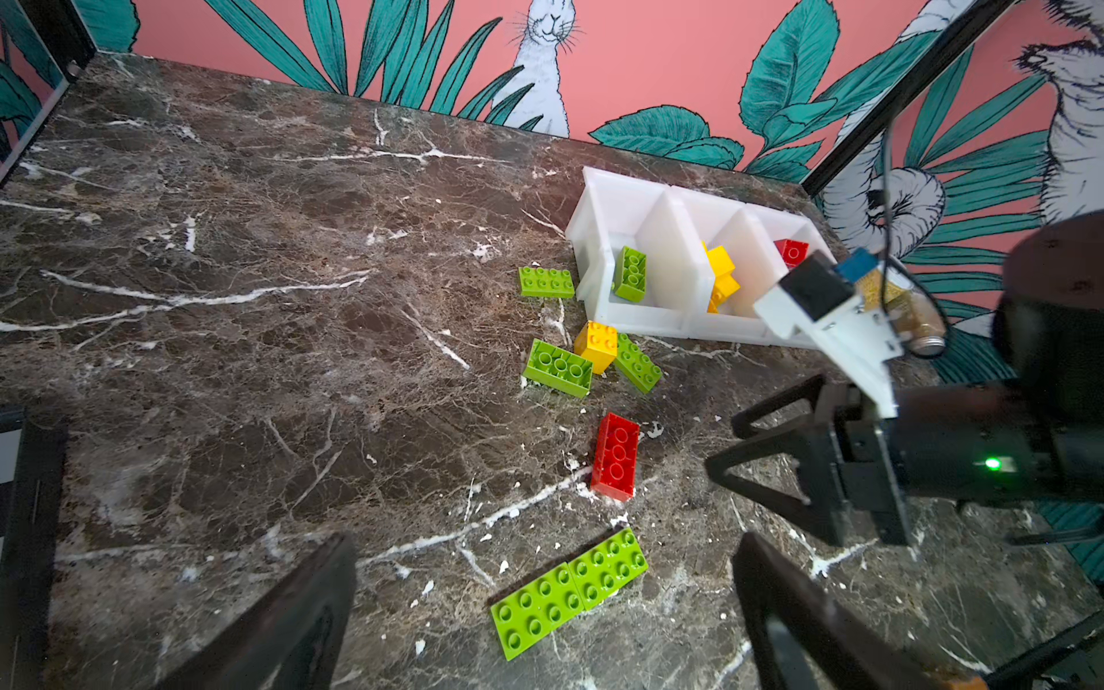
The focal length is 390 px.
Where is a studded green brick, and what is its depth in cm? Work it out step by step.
Position in the image: (558, 367)
Opposite edges: (529, 357), (591, 380)
Size in pixels = √((591 − 529)² + (380 − 357)²) = 66 px
Real size ≈ 6.4 cm
Distance = focal length × real size / size in pixels = 390 × 6.4 / 66 = 37.8 cm
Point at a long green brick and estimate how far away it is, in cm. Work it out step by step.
Position in the image: (546, 602)
Opposite edges: (498, 634), (576, 586)
Size in pixels = √((576 − 498)² + (634 − 586)²) = 92 px
Real size ≈ 6.2 cm
Distance = focal length × real size / size in pixels = 390 × 6.2 / 92 = 26.3 cm
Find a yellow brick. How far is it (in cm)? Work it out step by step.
Position in the image: (595, 343)
Opposite edges: (583, 330), (614, 359)
Size in pixels = √((614 − 583)² + (359 − 330)²) = 42 px
Real size ≈ 4.1 cm
Distance = focal length × real size / size in pixels = 390 × 4.1 / 42 = 38.1 cm
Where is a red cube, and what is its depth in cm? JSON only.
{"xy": [618, 434], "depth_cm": 35.9}
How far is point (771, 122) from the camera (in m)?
0.727
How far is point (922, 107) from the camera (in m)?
0.686
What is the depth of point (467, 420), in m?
0.340
